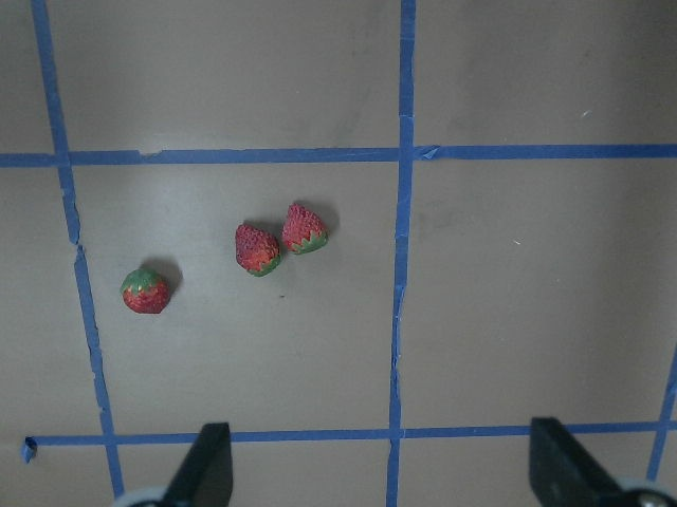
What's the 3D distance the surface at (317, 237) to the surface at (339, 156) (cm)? 6.1 cm
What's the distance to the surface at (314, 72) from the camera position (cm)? 33.3 cm
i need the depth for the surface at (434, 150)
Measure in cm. 35.0 cm
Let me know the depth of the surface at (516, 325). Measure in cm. 39.3 cm
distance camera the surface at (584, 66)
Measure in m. 0.336 m
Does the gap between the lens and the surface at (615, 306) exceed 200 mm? Yes
